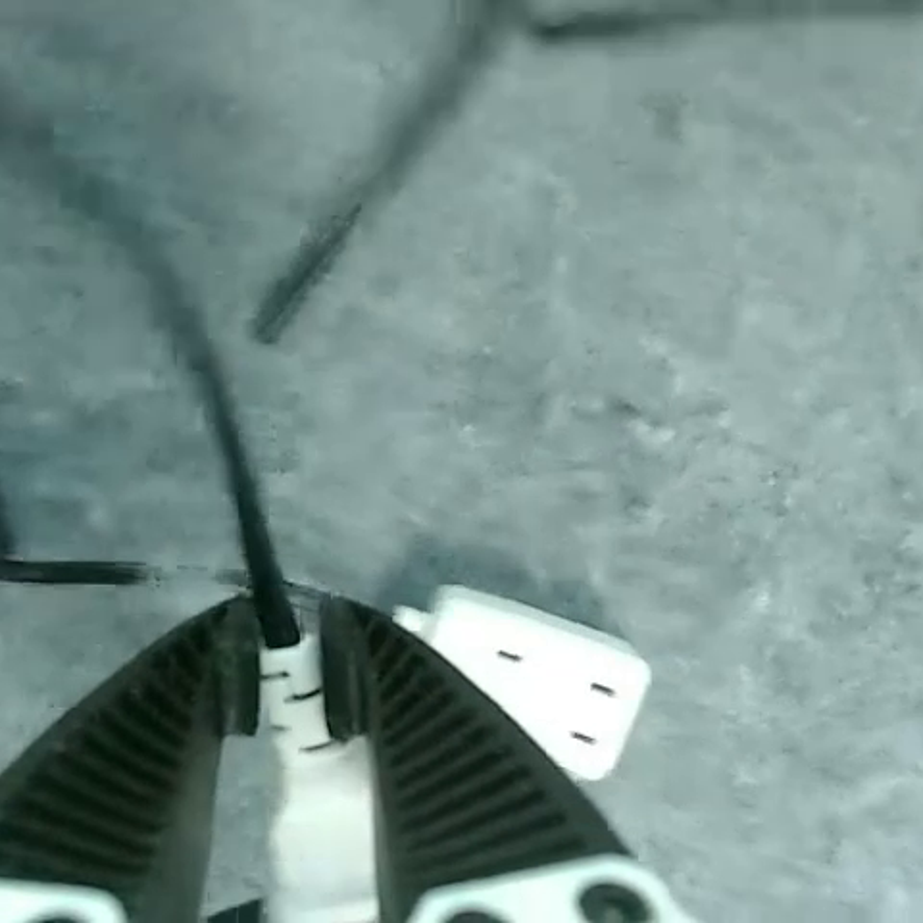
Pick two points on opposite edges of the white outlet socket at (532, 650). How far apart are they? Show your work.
Physical size ≈ 4.9 cm
Opposite edges: (459, 585), (627, 735)
Apparent size = √((627 - 459)² + (735 - 585)²) = 225 px
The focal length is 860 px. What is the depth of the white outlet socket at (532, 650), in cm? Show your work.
Distance = focal length · physical size / apparent size = 860 · 4.9 / 225 = 18.7 cm
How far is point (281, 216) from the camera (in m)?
0.21
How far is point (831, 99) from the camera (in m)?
0.19
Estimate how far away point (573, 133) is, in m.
0.20
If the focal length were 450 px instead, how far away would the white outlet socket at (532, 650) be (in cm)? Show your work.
Distance = focal length · physical size / apparent size = 450 · 4.9 / 225 = 9.8 cm
